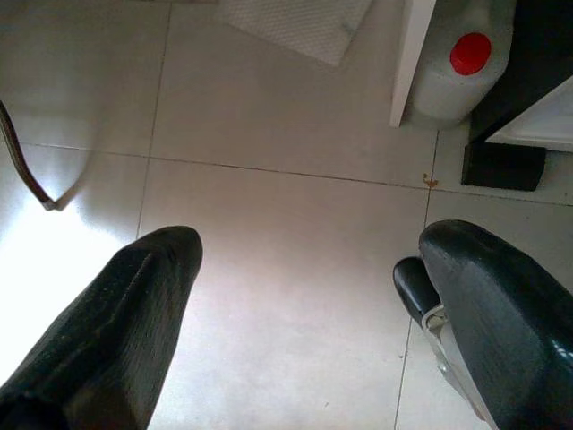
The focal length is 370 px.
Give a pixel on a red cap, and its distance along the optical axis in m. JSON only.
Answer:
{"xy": [466, 63], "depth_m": 0.414}

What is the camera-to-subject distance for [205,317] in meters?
0.670

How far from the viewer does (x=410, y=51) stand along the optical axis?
1.245 ft

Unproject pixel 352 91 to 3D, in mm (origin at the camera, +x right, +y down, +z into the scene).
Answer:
(110, -212, 631)

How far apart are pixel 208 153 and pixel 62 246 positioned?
0.358 meters

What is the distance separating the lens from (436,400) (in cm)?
60.2

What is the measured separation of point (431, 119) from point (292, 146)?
23.4cm

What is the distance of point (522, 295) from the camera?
63mm

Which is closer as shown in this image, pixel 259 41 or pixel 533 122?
pixel 533 122

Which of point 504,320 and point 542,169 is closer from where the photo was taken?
point 504,320

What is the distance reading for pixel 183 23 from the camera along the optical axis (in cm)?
68.8

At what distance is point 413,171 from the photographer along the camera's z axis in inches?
24.25

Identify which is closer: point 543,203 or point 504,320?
point 504,320

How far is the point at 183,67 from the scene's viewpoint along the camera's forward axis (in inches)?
27.03

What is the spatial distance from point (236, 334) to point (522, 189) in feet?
1.767

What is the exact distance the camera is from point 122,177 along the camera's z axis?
704 mm

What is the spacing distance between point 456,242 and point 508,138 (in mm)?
534

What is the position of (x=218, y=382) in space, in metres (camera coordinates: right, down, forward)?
(-0.130, 0.310, 0.663)
